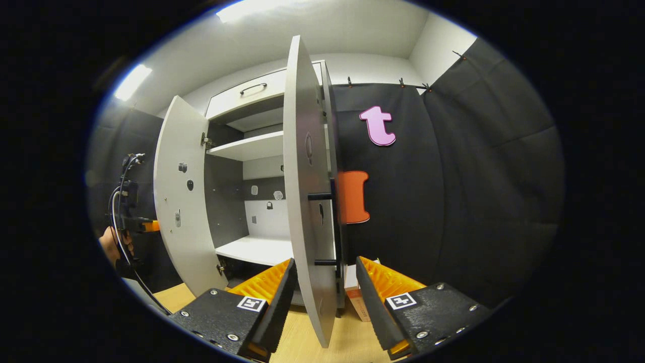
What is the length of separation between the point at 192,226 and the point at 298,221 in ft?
1.689

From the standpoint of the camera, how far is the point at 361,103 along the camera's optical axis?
0.836m

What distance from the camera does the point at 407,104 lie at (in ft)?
2.666

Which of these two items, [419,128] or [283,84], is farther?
[419,128]

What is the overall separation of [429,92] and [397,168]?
0.736m

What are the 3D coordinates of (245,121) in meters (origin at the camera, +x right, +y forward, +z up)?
(-0.355, 0.622, 0.330)

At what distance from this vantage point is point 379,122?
81.8cm

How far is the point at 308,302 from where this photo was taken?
156 mm

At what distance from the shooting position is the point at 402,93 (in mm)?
834

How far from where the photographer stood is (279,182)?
0.756 metres

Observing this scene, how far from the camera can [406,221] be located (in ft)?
2.509

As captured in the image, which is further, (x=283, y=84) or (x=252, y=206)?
(x=252, y=206)

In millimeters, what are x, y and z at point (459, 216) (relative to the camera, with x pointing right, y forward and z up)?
(728, 623, -188)

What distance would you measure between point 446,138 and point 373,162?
0.497 metres

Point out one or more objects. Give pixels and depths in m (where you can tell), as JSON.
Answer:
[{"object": "black handle", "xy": [252, 89], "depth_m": 0.465}, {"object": "wooden floor", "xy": [302, 343]}, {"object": "small cardboard box", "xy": [355, 297]}]

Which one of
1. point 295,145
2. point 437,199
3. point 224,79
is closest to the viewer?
point 295,145

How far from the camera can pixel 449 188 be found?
71.1 centimetres

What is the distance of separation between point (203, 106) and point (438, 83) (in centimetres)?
280.5
